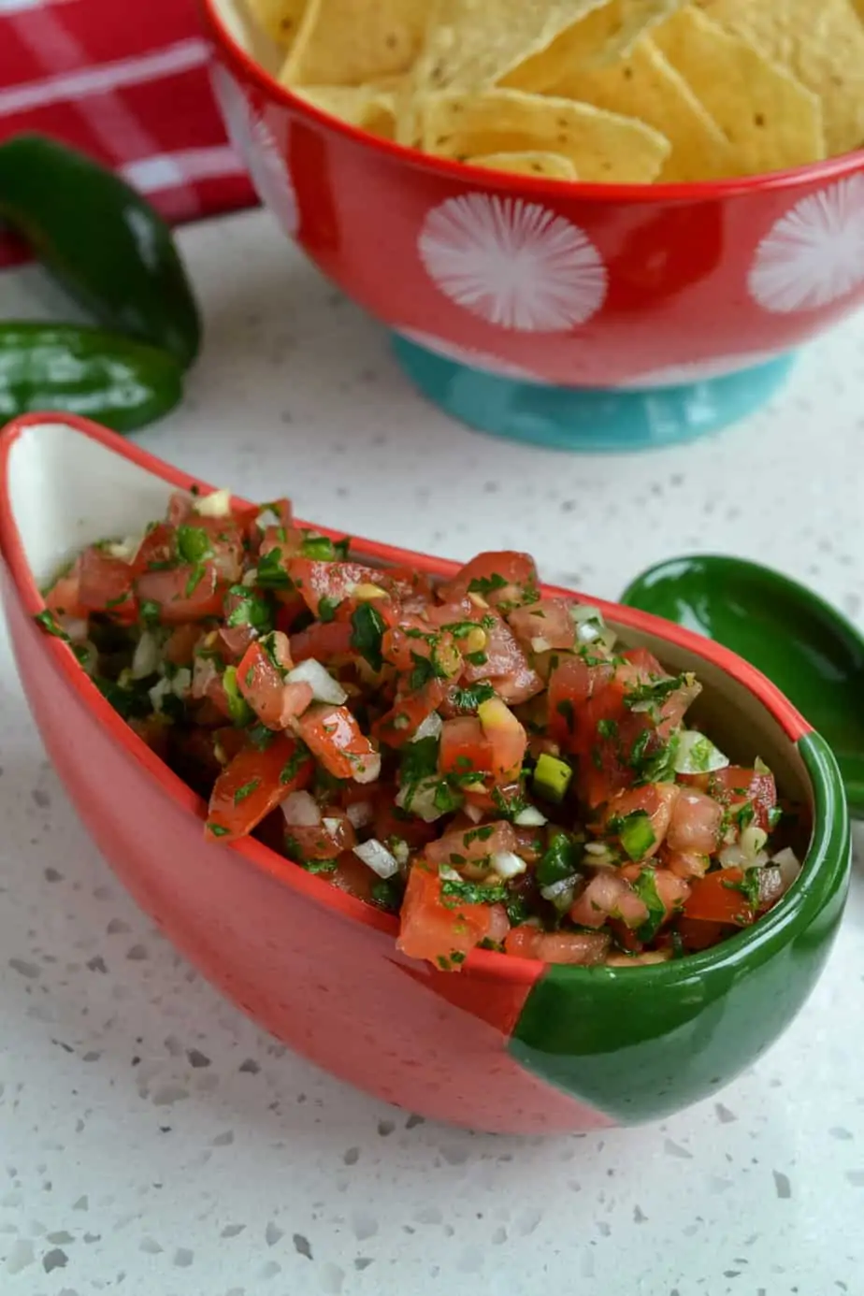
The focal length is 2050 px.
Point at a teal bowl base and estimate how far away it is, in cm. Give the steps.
Pixel: (587, 405)
Opposite edges: (412, 381), (770, 396)
Size in the image = √((770 - 412)² + (396 - 381)²) = 358 px
True size ≈ 8.3 cm
Depth = focal length × true size / size in the image = 2050 × 8.3 / 358 = 47.5 cm
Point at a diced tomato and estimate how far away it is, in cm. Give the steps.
Pixel: (255, 786)
Opposite edges: (206, 832), (296, 749)
Size in the image = √((296 - 206)² + (832 - 749)²) = 122 px
True size ≈ 2.0 cm
Depth = focal length × true size / size in the image = 2050 × 2.0 / 122 = 33.6 cm
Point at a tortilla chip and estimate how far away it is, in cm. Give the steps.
Pixel: (544, 134)
Opposite edges: (420, 113), (669, 154)
Size in the image = √((669 - 420)² + (154 - 113)²) = 252 px
True size ≈ 5.2 cm
Depth = focal length × true size / size in the image = 2050 × 5.2 / 252 = 42.3 cm
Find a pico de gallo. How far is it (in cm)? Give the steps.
Pixel: (430, 741)
Opposite edges: (63, 574), (777, 896)
Size in the image = √((777 - 63)² + (896 - 574)²) = 783 px
True size ≈ 12.8 cm
Depth = focal length × true size / size in the image = 2050 × 12.8 / 783 = 33.5 cm
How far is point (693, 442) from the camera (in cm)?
48.0
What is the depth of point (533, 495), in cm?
46.7
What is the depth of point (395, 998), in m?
0.320
